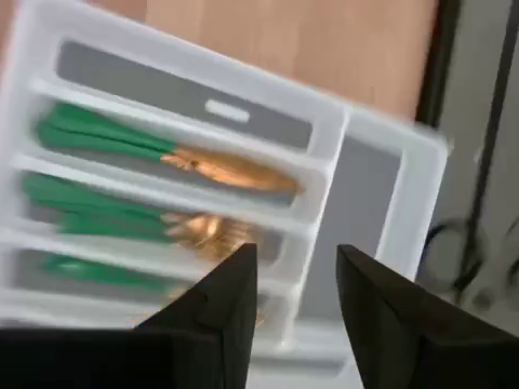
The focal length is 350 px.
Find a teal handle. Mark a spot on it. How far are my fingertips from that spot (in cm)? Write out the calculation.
Where the fingertips would meet: at (299, 257), depth ≈ 10.9 cm
Teal handle: at (61, 265), depth ≈ 29.3 cm
Forward = object depth - fingertip depth = 29.3 - 10.9 = 18.4 cm
Right of the fingertips ≈ -18.2 cm
Down from the fingertips ≈ 3.9 cm
Total distance = √(forward² + right² + down²) = √(18.4² + (-18.2)² + 3.9²) = 26.2 cm
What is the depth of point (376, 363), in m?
0.08
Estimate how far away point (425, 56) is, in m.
0.39
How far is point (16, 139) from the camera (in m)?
0.26
